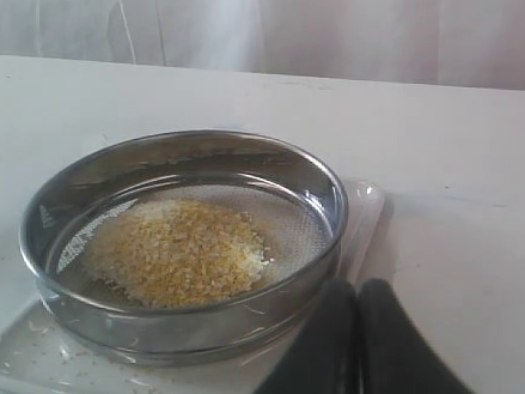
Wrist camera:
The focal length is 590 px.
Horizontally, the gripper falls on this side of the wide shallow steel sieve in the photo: right
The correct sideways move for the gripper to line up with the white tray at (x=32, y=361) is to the left.
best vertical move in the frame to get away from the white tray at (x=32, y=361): up
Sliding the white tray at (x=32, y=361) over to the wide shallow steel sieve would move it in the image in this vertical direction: up.
